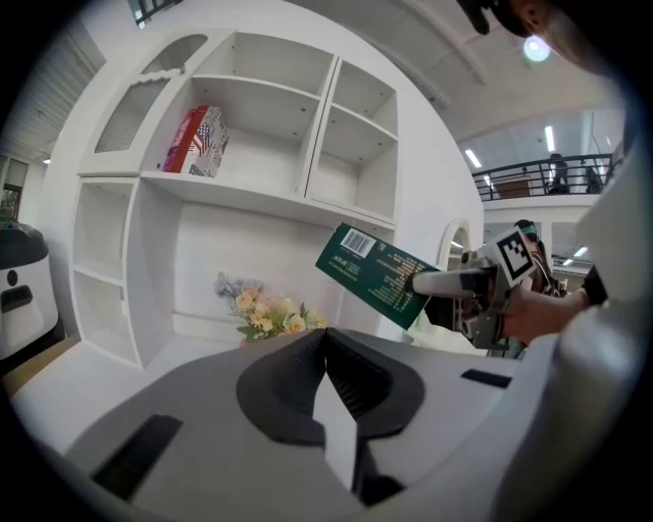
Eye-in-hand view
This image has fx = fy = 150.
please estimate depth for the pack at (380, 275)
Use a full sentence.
The distance from the camera to the pack at (380, 275) comes out to 19.6 cm.
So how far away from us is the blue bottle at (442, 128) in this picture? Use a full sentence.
I don't see any blue bottle in this image.
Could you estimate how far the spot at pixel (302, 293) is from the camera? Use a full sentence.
Relative to the camera, the spot at pixel (302, 293) sits at a depth of 61.9 cm.
